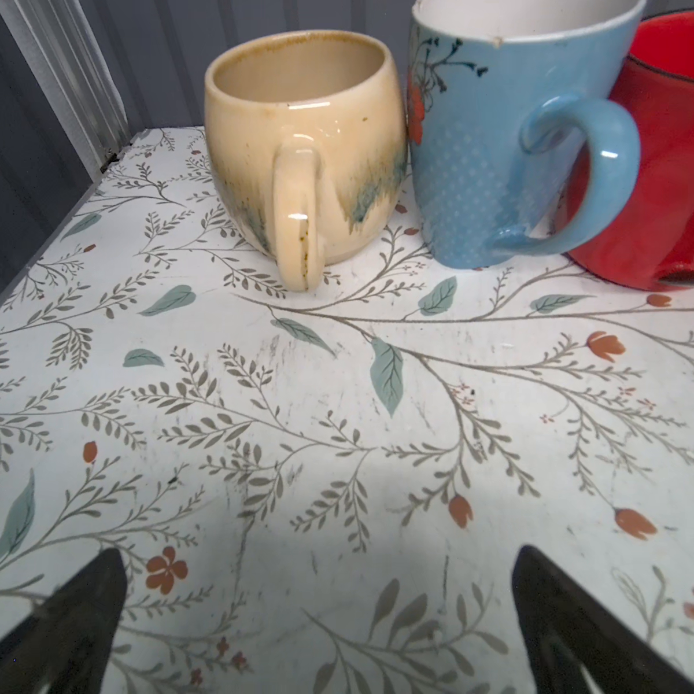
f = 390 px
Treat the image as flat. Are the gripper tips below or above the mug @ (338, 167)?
Below
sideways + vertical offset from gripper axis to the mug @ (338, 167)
1.1 centimetres to the right; 7.7 centimetres up
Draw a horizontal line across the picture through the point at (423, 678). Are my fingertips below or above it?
Above
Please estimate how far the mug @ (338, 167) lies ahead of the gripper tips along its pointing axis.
About 11.6 centimetres
